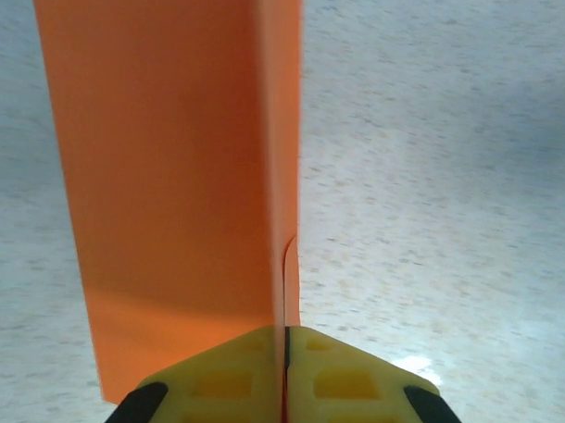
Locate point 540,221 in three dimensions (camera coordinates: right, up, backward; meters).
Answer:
(0.219, -0.009, -0.304)

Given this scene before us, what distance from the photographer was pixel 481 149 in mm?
301

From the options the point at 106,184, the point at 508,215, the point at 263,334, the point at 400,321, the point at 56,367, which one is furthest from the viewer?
the point at 508,215

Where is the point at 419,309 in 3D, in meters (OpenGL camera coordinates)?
(0.106, -0.076, -0.280)

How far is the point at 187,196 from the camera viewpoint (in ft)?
0.46

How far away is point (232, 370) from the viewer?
0.229 ft

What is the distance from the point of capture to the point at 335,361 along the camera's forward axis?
2.81 inches

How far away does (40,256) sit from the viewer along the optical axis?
0.24 m

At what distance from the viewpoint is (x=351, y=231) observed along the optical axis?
27.7cm

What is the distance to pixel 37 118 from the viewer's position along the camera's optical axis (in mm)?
248

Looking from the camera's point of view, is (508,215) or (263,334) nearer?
(263,334)

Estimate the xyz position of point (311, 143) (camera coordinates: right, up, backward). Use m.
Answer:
(0.022, 0.052, -0.277)

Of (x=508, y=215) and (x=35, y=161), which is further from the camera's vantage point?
(x=508, y=215)

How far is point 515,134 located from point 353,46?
159 millimetres

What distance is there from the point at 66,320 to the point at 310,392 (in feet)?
0.78

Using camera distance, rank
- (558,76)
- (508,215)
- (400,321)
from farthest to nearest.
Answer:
(558,76), (508,215), (400,321)

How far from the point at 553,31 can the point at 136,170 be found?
38.0 cm

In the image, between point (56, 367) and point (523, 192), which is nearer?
point (56, 367)

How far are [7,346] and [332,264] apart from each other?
22.6 cm

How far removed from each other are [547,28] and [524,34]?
25 mm

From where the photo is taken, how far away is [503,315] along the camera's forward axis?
291mm

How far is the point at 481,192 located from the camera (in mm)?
298

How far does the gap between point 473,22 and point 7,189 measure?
389mm
